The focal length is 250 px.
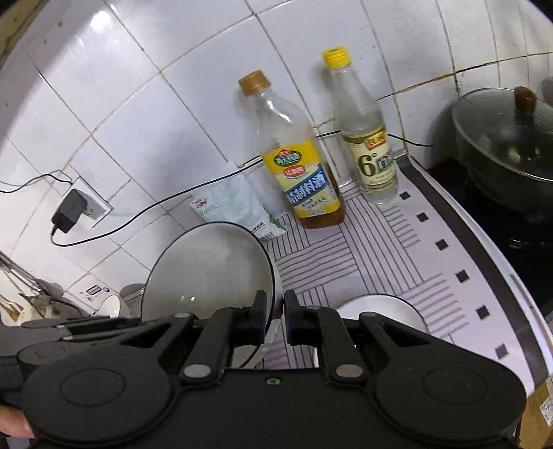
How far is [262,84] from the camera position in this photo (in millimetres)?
268

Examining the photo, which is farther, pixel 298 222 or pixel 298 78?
pixel 298 222

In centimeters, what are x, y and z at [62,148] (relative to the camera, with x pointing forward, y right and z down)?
(29.4, -34.5, -15.0)

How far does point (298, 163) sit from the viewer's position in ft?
1.064

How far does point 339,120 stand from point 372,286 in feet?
0.744

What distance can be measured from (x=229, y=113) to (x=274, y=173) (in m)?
0.114

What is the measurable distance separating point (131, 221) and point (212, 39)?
335mm

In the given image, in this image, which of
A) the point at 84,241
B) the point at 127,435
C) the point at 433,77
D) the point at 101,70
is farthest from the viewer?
the point at 84,241

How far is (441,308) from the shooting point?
0.811 feet

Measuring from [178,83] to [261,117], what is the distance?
0.435 feet

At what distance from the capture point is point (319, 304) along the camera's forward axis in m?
0.331

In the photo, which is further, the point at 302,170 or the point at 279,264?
the point at 279,264

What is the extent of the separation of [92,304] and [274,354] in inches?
20.54

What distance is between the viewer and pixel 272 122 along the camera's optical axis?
0.988 feet

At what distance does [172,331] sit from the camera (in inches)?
2.99

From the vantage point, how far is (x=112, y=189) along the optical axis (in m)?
0.369

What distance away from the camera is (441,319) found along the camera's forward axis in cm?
23.9

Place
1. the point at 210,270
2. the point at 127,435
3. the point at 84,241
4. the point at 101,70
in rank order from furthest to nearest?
the point at 84,241, the point at 101,70, the point at 210,270, the point at 127,435

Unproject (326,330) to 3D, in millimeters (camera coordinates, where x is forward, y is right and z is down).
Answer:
(78, 17, 29)

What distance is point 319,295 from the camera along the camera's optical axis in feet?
1.116

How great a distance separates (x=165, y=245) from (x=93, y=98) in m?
0.304

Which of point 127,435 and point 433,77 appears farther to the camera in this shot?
point 433,77

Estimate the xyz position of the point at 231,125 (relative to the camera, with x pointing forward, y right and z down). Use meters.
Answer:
(0.353, -0.062, -0.170)
